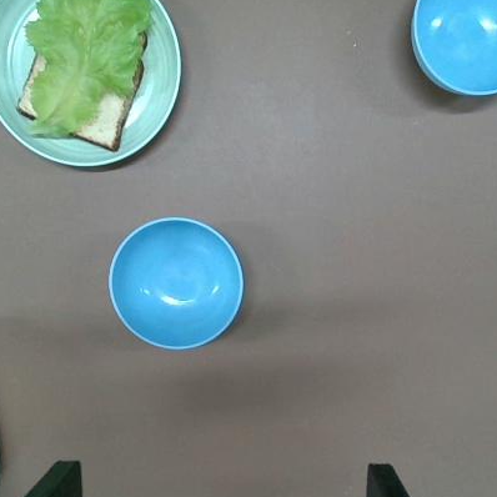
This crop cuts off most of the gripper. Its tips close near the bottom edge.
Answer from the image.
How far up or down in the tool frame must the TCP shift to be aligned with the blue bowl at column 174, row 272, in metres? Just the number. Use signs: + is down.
-0.051
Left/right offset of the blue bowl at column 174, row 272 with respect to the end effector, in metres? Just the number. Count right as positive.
-0.080
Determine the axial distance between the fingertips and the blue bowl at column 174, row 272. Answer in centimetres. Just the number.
36.4
